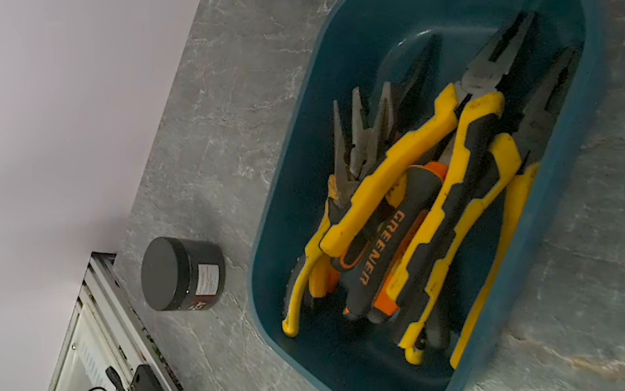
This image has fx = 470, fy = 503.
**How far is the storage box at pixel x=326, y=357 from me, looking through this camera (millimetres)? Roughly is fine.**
335 millimeters.

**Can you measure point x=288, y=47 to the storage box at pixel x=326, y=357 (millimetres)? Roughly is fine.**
259 millimeters.

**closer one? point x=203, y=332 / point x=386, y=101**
Point x=386, y=101.

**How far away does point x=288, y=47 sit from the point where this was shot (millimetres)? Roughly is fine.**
445 millimeters.

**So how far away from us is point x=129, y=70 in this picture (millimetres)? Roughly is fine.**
599 millimeters.

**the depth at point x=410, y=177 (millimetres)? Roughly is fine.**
298 millimeters.

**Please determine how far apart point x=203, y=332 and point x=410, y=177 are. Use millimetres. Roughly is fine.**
279 millimeters.

